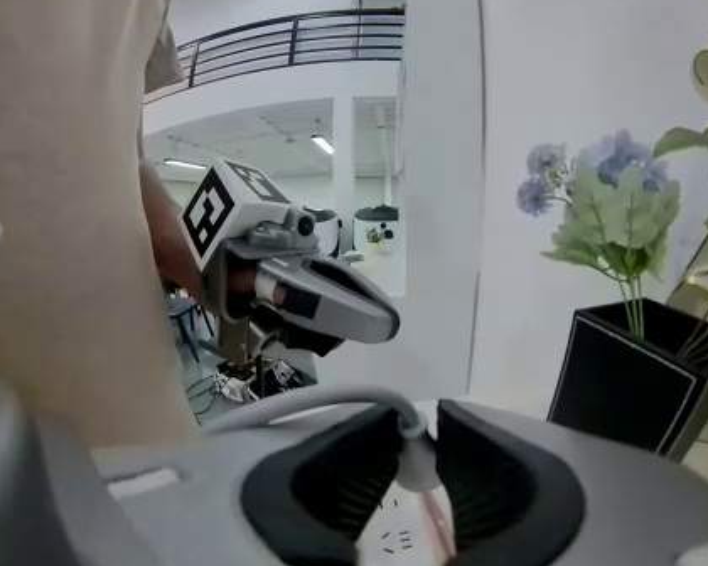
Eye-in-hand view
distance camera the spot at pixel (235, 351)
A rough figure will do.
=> 22 cm
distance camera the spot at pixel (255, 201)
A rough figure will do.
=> 19 cm
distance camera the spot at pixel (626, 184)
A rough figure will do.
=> 12 cm
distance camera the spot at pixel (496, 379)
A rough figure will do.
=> 64 cm
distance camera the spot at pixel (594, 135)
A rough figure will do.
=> 21 cm
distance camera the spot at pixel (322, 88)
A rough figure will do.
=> 258 cm
